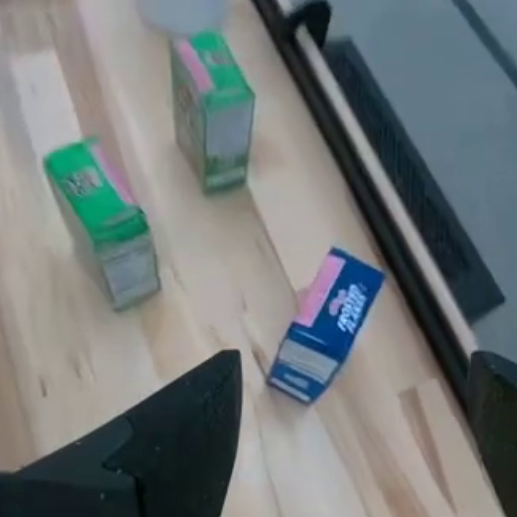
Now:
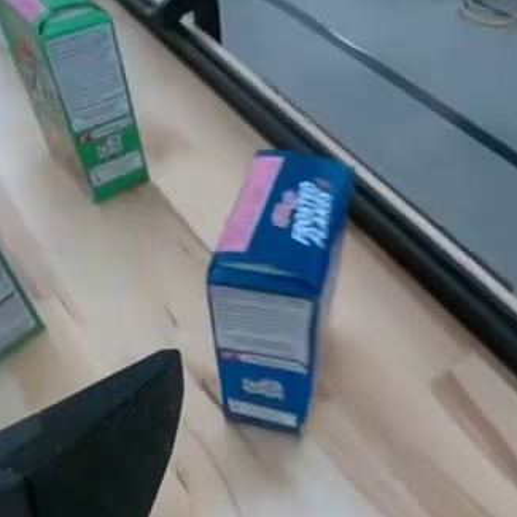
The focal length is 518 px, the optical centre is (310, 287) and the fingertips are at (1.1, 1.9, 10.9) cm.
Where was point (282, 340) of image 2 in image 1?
[316, 367]
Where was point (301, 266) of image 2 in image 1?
[338, 345]
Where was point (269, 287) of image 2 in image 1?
[318, 349]
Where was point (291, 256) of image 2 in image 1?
[334, 338]
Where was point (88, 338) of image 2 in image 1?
[187, 302]
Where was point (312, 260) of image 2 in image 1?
[345, 341]
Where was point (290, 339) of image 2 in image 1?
[321, 368]
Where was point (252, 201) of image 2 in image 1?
[320, 290]
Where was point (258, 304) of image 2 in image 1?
[308, 352]
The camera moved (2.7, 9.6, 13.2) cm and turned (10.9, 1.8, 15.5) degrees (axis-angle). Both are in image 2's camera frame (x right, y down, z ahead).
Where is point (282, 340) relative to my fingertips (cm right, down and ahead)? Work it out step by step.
Same point in image 1: (316, 367)
Lens distortion: small
Corrected for the turn = (316, 367) rotated by (-10.9, -1.8, -15.5) degrees = (336, 468)
Parallax in y = 468 - 340 = 128 px
Pixels from centre = 468 - 287 = 181 px
Depth = (focal length * move down - pixels from centre * move ahead) / parallax = (518 * 9.6 - 181 * 13.2) / 128 = (4972.8 - 2389.2) / 128 = 2583.6 / 128 = 20.2 cm
Right of the camera = (x - centre x) * depth / focal length = (282 - 310) * 20.2 / 518 = -1.1 cm
Down from the camera = (y - centre y) * depth / focal length = (340 - 287) * 20.2 / 518 = 2.1 cm
From the fingertips = (right, down, depth) - fingertips = (-1.1, 2.1, 20.2) - (1.1, 1.9, 10.9) = (-2.2, 0.2, 9.3) cm
Between the fingers? no
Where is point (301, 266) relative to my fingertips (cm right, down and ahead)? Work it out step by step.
Same point in image 1: (338, 345)
Lens distortion: small
Corrected for the turn = (338, 345) rotated by (-10.9, -1.8, -15.5) degrees = (351, 439)
Parallax in y = 439 - 266 = 173 px
Pixels from centre = 439 - 287 = 152 px
Depth = (focal length * move down - pixels from centre * move ahead) / parallax = (518 * 9.6 - 152 * 13.2) / 173 = (4972.8 - 2006.4) / 173 = 2966.4 / 173 = 17.1 cm
Right of the camera = (x - centre x) * depth / focal length = (301 - 310) * 17.1 / 518 = -0.3 cm
Down from the camera = (y - centre y) * depth / focal length = (266 - 287) * 17.1 / 518 = -0.7 cm
From the fingertips = (right, down, depth) - fingertips = (-0.3, -0.7, 17.1) - (1.1, 1.9, 10.9) = (-1.4, -2.6, 6.2) cm
Between the fingers? no
